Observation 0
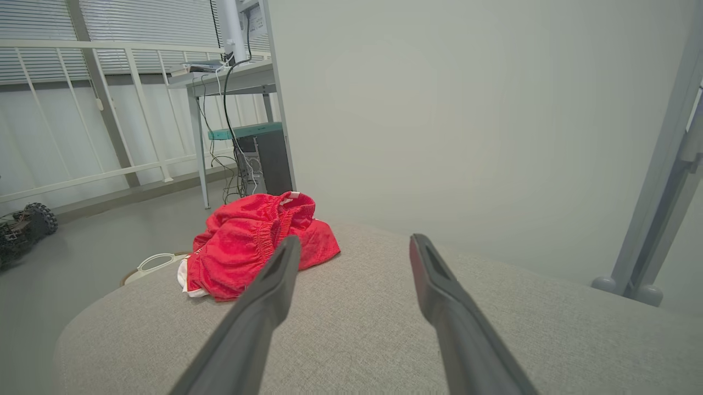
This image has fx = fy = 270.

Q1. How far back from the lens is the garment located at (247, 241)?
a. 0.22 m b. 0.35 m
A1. b

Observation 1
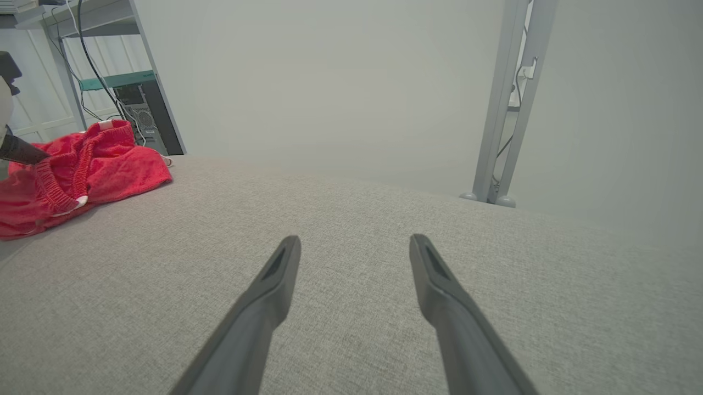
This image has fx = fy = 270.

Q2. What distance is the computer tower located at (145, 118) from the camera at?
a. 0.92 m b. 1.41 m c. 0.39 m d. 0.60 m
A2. b

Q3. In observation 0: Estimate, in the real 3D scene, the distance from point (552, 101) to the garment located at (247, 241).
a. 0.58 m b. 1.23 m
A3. a

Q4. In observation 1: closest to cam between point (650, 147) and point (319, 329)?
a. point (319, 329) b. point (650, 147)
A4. a

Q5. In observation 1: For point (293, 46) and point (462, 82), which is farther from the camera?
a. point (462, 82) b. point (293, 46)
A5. b

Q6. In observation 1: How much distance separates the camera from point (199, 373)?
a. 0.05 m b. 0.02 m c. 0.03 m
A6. a

